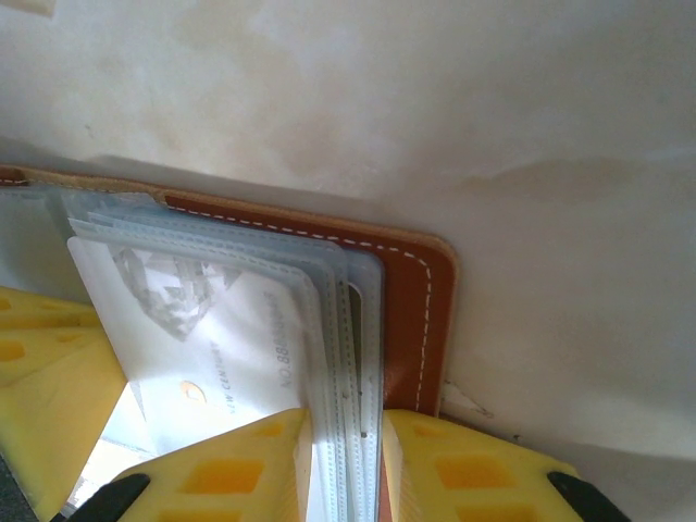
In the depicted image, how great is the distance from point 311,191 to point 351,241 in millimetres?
11

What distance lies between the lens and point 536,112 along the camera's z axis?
54 millimetres

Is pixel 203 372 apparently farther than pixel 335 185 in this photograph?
Yes

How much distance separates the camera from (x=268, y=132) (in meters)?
0.07

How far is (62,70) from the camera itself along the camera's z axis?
0.08 metres

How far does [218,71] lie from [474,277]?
0.05m

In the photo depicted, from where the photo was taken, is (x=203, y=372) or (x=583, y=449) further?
(x=203, y=372)

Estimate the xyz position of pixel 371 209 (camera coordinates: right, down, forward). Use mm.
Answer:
(4, -9, 71)

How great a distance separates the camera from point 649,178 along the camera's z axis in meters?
0.05

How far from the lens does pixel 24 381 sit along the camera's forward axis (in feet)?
0.27

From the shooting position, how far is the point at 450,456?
2.73 inches

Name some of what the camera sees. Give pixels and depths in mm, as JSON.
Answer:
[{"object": "card", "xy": [218, 337], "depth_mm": 91}]

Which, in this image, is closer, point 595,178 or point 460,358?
point 595,178

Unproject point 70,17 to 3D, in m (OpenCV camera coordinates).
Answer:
(-0.050, -0.044, 0.076)

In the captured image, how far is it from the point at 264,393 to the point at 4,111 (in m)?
0.09

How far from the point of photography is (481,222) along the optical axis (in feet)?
0.21

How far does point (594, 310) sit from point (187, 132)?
7.5 centimetres

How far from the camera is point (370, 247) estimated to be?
7.2cm
